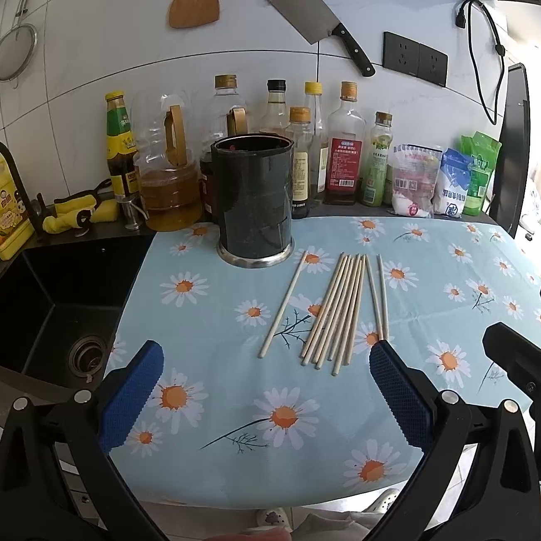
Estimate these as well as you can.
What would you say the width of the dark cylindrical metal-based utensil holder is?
95mm

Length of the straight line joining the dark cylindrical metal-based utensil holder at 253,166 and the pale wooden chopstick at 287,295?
160mm

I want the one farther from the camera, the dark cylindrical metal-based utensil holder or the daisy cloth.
The dark cylindrical metal-based utensil holder

